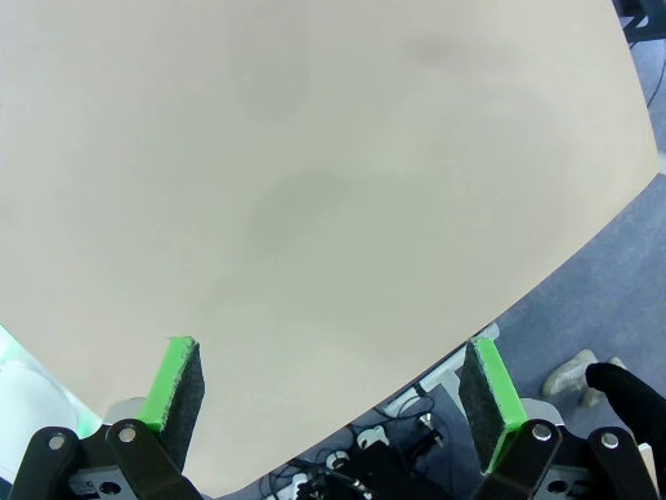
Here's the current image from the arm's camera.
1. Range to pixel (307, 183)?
Around 333 mm
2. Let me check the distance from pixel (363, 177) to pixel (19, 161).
Around 254 mm
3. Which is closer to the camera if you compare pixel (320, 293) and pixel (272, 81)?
Pixel (272, 81)
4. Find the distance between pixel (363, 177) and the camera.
Around 342 mm
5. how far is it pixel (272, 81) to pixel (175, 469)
Around 272 mm
